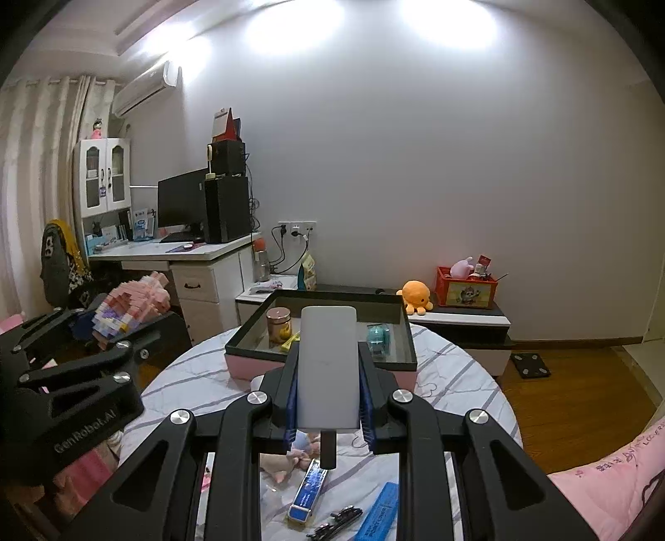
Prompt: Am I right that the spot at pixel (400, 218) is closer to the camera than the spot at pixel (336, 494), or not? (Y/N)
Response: N

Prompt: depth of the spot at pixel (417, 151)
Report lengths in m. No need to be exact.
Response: 1.2

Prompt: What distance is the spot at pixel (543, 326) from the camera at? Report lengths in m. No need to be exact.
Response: 1.3

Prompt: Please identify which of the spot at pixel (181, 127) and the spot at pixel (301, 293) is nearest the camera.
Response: spot at pixel (301, 293)

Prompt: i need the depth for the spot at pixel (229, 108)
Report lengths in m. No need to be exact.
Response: 1.1

